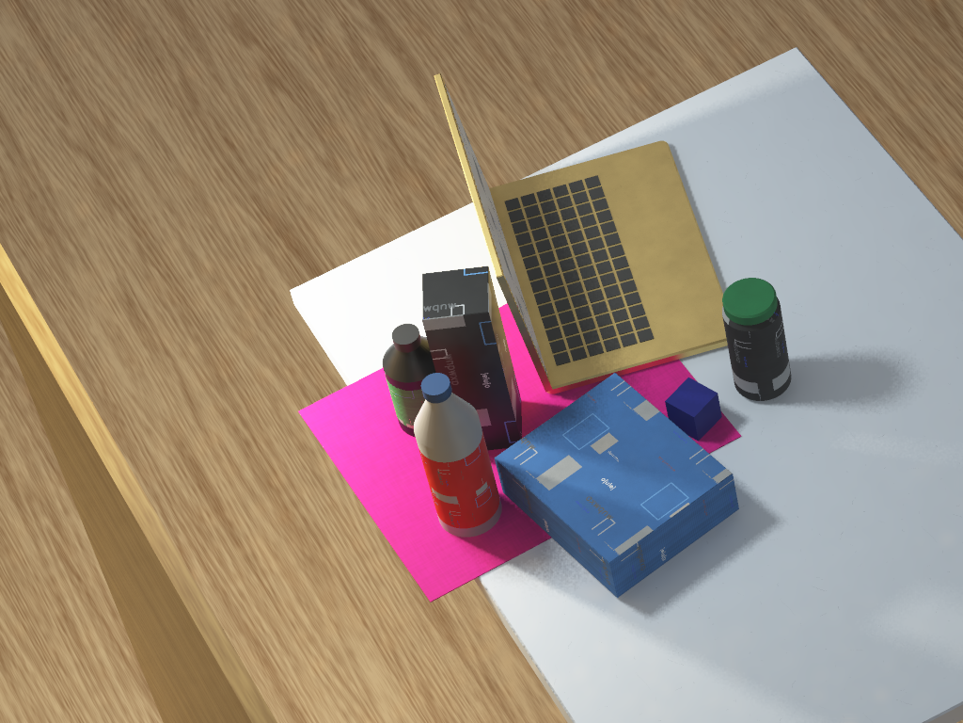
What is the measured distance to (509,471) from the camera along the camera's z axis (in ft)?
12.33

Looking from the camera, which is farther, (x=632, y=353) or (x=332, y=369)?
(x=332, y=369)

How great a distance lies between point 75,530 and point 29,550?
70 mm

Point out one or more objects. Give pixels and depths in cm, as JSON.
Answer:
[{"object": "cube", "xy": [694, 409], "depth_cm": 379.8}, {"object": "laptop", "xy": [598, 262], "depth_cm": 399.8}]

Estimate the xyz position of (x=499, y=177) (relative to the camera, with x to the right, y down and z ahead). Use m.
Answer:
(0.027, -0.274, 5.323)

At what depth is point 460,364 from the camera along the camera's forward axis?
12.315ft

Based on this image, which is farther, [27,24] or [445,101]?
[27,24]

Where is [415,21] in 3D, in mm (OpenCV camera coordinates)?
(-104, -531, 5576)

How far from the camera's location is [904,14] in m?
5.41

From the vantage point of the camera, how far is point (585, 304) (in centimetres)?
395.9

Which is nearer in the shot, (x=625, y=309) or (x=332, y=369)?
(x=625, y=309)

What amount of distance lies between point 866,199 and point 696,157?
0.693 feet

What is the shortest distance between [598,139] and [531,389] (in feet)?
4.86

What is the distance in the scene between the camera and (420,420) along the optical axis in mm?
3683

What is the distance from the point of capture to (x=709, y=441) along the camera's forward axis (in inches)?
150.29

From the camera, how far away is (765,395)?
3.83 meters

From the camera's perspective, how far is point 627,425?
12.376ft

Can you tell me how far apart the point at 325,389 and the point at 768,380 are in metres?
1.40
